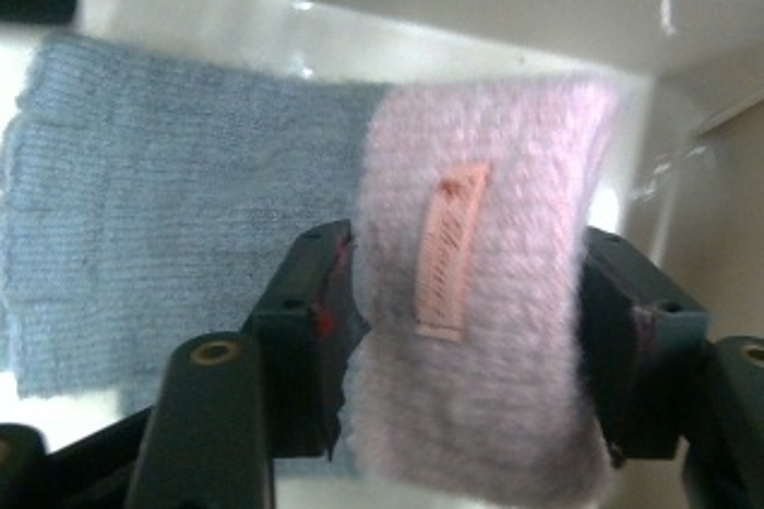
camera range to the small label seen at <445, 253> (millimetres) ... 90
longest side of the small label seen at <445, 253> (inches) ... 1.2
